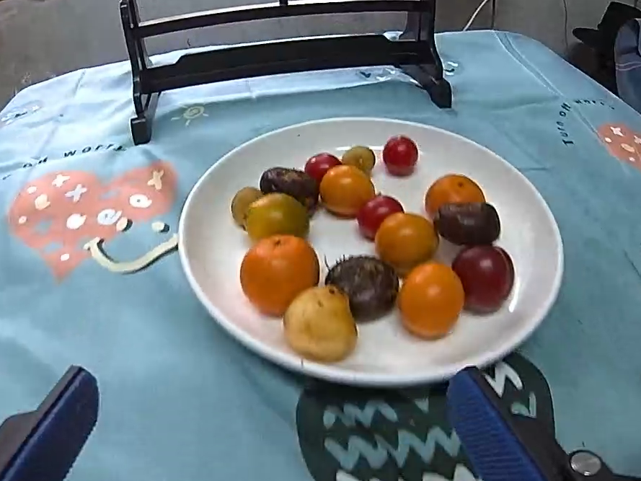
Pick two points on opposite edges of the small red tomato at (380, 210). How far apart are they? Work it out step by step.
Actual span ≈ 3.2 cm
Endpoints: (360, 230), (394, 198)
Span in pixels = sqrt((394 - 360)^2 + (230 - 198)^2) = 47 px
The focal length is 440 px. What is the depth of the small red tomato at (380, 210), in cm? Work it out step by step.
Depth = focal length * actual span / span in pixels = 440 * 3.2 / 47 = 30.0 cm
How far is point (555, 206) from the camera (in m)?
0.317
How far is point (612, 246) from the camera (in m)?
0.273
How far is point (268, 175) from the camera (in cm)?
31.1
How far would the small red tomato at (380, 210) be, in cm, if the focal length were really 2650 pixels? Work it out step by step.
Depth = focal length * actual span / span in pixels = 2650 * 3.2 / 47 = 180.4 cm
